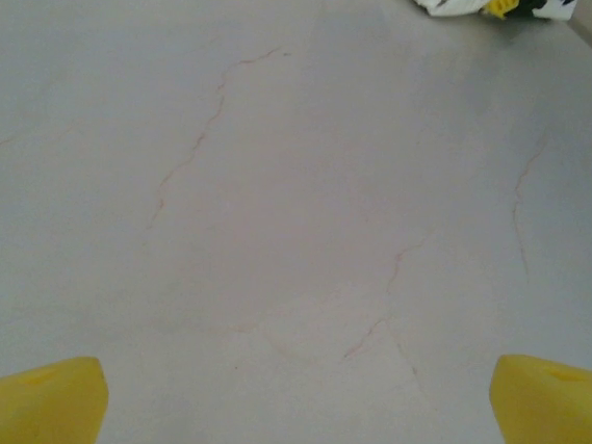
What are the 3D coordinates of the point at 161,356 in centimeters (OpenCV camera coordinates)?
(-7.1, 7.1, 21.5)

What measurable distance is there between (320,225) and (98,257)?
0.141m

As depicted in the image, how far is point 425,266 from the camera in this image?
0.927 feet

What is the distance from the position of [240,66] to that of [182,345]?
23.7 cm

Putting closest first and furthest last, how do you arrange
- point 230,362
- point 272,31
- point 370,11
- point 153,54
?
point 230,362, point 153,54, point 272,31, point 370,11

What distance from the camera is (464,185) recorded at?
1.090 ft

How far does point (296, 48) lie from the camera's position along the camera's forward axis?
37.6 centimetres

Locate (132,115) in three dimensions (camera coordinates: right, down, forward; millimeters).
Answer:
(-118, -77, 294)

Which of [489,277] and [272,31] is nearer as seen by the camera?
[489,277]

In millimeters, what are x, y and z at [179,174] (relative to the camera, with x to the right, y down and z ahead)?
(-79, -32, 277)

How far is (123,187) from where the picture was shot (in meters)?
0.262

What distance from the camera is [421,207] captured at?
310 millimetres

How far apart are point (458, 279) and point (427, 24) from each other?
309mm

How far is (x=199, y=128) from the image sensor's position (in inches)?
11.86

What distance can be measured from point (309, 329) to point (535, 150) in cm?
28.4

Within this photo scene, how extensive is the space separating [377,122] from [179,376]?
25.1 cm

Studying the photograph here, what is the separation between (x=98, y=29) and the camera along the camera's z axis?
331 millimetres

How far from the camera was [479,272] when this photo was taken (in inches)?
11.42

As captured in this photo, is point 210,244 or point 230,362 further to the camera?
point 210,244

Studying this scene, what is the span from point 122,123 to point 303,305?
180 millimetres

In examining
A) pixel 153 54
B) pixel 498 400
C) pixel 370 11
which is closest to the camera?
pixel 498 400

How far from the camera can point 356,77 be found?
374 mm
